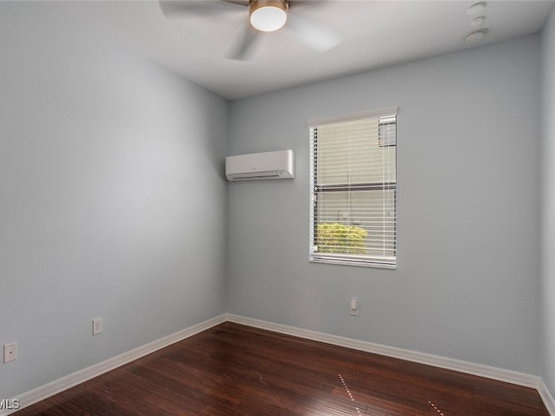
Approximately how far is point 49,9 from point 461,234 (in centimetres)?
345

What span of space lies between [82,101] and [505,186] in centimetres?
326

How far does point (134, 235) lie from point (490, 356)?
9.90ft

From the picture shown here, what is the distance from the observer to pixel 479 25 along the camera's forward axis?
2.33 metres

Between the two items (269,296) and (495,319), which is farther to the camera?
(269,296)

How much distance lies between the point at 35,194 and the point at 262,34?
195 centimetres

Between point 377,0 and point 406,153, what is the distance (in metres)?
1.28

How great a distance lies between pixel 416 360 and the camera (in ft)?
9.11

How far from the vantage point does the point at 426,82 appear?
2.83 metres

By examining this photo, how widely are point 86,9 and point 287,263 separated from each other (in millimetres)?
2734

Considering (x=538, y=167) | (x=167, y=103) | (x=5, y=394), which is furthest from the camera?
(x=167, y=103)

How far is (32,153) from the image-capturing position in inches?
80.1

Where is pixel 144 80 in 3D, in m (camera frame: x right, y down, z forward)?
(-1.19, -1.14, 2.82)

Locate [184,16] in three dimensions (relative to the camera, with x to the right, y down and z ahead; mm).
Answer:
(-644, -1331, 2199)

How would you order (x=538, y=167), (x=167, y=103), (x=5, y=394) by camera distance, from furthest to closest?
1. (x=167, y=103)
2. (x=538, y=167)
3. (x=5, y=394)

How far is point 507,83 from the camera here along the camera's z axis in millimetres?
2537

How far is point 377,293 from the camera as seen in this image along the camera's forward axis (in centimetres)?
297

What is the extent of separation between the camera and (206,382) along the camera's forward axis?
234cm

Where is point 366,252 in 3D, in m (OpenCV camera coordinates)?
(0.84, 0.43, 3.10)

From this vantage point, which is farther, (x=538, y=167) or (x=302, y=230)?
(x=302, y=230)

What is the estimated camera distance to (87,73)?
2363 mm

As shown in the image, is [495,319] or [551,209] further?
[495,319]

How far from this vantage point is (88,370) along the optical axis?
2.34 metres
